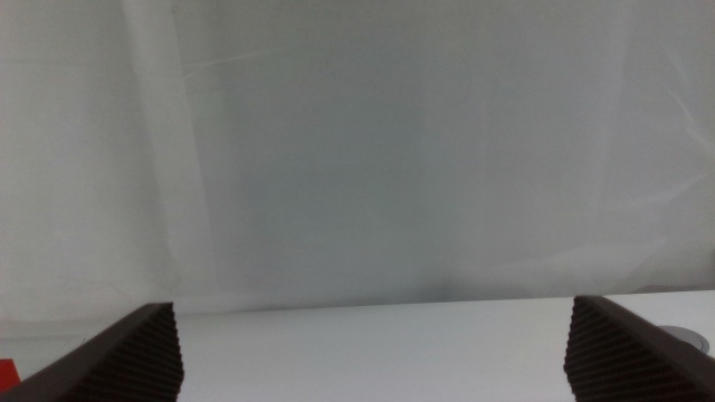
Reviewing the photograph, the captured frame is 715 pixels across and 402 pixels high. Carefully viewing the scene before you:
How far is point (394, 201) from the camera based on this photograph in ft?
1.970

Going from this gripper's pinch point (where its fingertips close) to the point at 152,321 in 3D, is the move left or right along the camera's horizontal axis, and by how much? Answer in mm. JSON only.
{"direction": "left", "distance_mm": 49}

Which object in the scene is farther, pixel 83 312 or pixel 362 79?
pixel 83 312

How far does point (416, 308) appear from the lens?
1.993ft

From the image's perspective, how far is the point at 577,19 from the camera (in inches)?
20.80

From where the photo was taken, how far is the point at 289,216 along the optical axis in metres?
0.612

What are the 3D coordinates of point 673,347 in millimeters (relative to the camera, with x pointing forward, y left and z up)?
(90, -57, -26)

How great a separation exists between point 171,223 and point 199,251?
48 millimetres

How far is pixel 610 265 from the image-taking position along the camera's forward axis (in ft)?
2.013

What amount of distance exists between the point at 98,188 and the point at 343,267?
12.33 inches

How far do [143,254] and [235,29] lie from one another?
302 mm

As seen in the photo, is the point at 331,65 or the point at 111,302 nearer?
the point at 331,65

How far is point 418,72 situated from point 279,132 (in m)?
0.170

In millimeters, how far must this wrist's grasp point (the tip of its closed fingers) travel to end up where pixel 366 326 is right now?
475

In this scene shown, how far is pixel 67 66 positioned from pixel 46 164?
0.125 metres

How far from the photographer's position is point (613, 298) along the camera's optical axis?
58.5 centimetres

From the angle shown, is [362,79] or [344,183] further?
[344,183]

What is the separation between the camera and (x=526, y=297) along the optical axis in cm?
63.1

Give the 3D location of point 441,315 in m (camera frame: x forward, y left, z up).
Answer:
(0.586, -0.107, -0.130)

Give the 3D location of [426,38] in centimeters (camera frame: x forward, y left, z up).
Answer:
(54.1, -8.1, 17.7)

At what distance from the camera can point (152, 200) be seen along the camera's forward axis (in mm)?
616

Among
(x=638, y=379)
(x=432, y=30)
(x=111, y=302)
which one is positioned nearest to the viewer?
(x=638, y=379)

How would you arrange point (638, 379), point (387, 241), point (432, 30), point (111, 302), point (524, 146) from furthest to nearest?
point (111, 302) → point (387, 241) → point (524, 146) → point (432, 30) → point (638, 379)

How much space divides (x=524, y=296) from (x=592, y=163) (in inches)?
7.09

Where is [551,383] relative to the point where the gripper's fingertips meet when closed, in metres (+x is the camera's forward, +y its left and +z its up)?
(0.332, -0.172, -0.128)

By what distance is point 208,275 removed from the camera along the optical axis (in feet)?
2.112

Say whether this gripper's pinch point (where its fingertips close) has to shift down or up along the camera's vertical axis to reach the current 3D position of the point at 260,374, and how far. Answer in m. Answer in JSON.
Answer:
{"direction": "down", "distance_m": 0.141}
